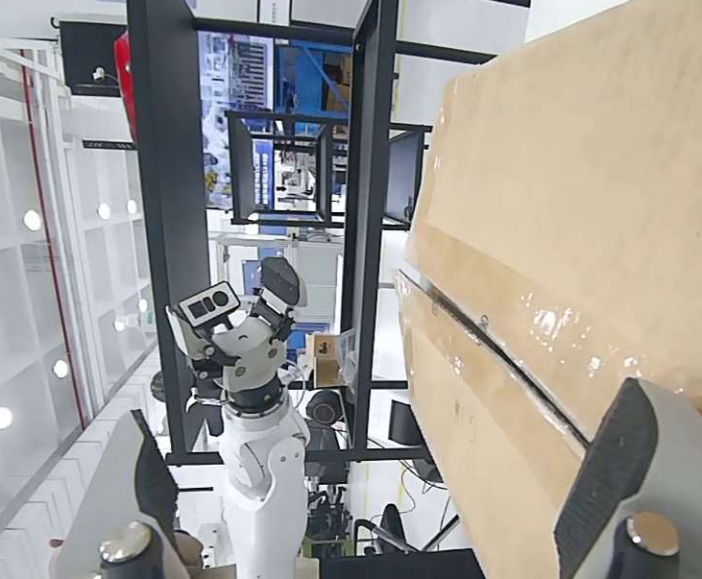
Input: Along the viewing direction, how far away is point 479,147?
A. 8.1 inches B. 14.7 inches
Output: A
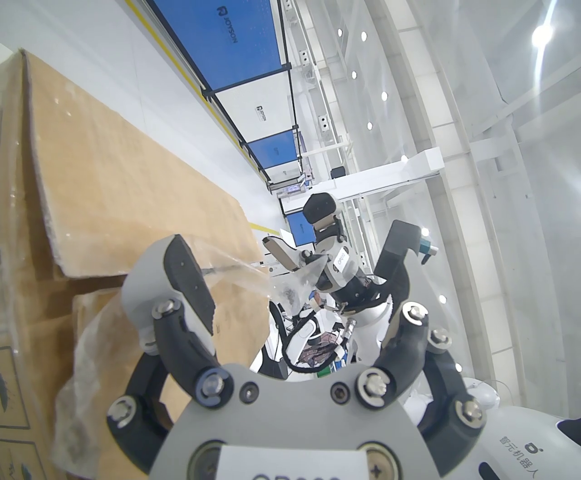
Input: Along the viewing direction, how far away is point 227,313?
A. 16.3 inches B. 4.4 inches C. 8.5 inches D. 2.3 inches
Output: C
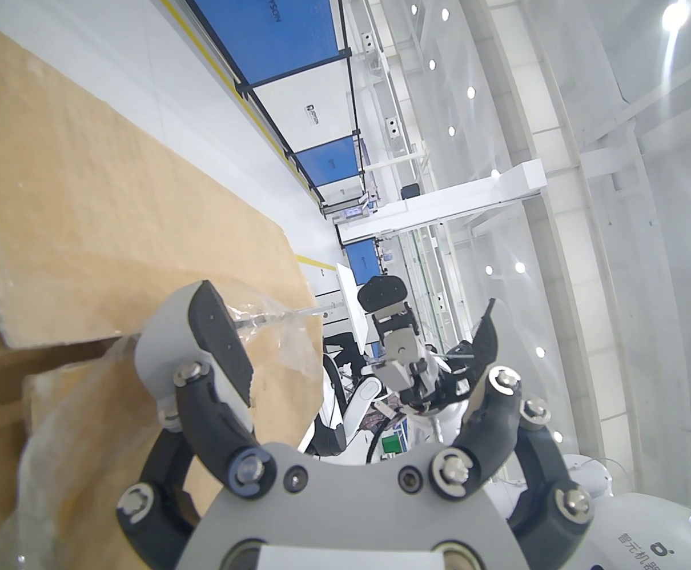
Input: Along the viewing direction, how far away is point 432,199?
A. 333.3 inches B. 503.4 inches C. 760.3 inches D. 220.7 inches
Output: D
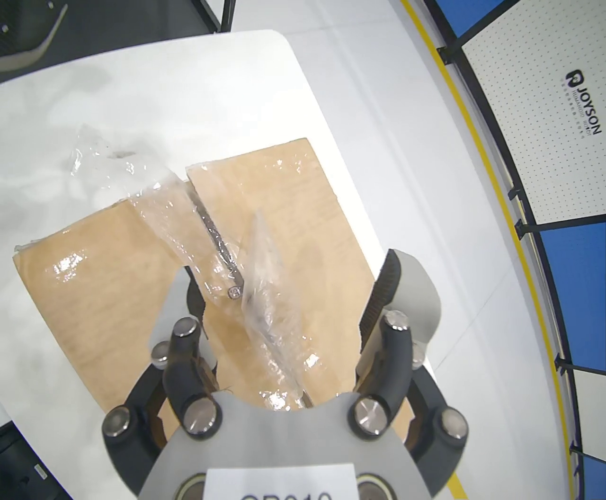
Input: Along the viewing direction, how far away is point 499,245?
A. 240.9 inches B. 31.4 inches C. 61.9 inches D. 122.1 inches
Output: C
